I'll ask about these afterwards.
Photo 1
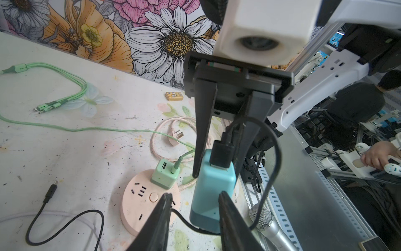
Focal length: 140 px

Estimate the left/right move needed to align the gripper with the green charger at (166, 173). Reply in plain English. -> About 0.048 m to the left, I think.
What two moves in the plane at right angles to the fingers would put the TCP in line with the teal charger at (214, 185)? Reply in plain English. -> It needs 0.013 m to the right and 0.008 m up.
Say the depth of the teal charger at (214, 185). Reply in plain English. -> Depth: 0.096 m.
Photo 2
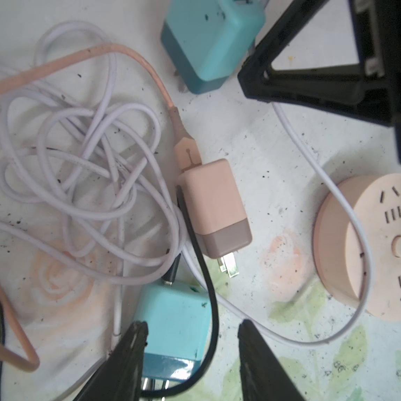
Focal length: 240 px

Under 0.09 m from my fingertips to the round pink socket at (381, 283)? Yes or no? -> No.
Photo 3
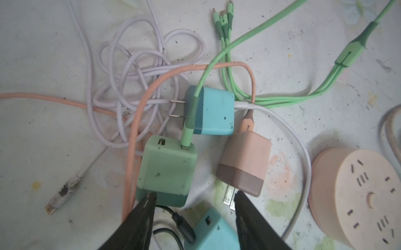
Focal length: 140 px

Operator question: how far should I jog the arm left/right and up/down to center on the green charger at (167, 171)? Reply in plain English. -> 0.020 m to the left and 0.010 m up, then it's aligned.
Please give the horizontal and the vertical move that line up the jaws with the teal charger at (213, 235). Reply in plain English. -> 0.015 m to the right and 0.039 m down in the gripper's own frame.
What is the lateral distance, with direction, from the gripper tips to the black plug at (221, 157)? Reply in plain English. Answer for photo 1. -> Just about 0.020 m to the right.
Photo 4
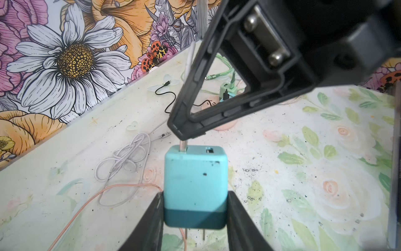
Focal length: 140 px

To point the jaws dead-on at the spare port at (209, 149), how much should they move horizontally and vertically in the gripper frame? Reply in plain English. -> Shift 0.010 m to the right and 0.028 m up.
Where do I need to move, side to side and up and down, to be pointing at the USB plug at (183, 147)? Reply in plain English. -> Roughly 0.007 m to the left and 0.032 m up.
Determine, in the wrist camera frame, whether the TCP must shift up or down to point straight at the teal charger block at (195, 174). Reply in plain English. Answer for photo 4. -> Up, in the image.
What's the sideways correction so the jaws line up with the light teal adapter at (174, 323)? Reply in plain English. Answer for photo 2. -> 0.009 m to the left, approximately.
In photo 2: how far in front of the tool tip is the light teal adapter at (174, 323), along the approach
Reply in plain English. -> Around 0.023 m forward.
